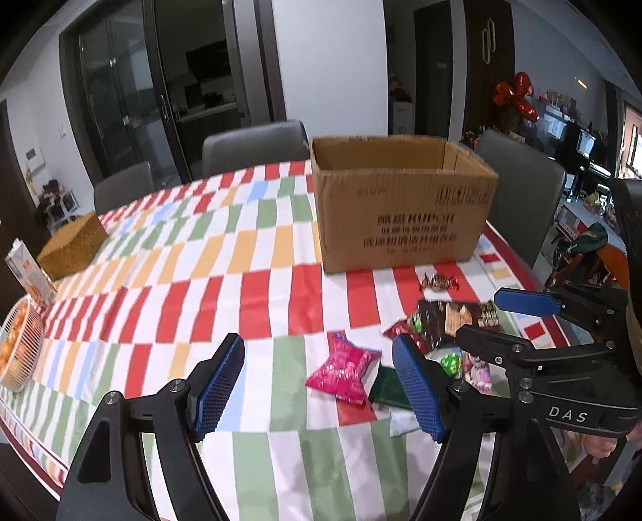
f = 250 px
Depth to the checked tablecloth @ column 209, row 257, please. In metres, please. -> 0.396 m
How long would a straight line from the surface at column 431, row 409 to the checked tablecloth @ column 209, row 257 be (metres)? -> 0.405 m
Checking: how far is the surface at column 283, row 70 from the surface at column 352, row 84 (metres)? -> 0.391 m
At what distance from the camera does the surface at column 431, row 409 appear (metres)? -> 0.066 m
depth of the surface at column 301, row 241
In metres, please. -> 0.403 m
